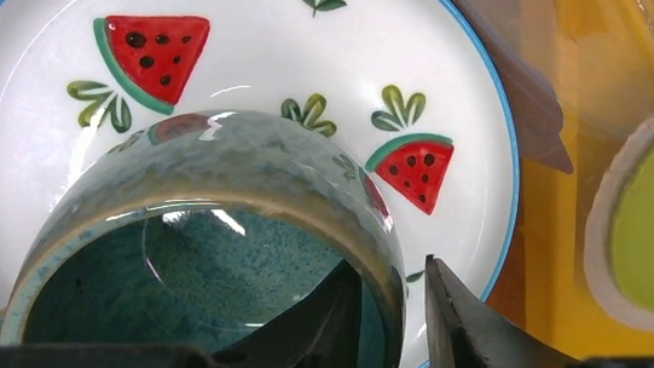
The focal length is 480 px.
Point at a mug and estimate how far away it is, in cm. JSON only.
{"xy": [210, 220], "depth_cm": 18.0}
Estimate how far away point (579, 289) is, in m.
0.274
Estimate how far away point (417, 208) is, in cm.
20.3
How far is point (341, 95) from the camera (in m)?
0.180
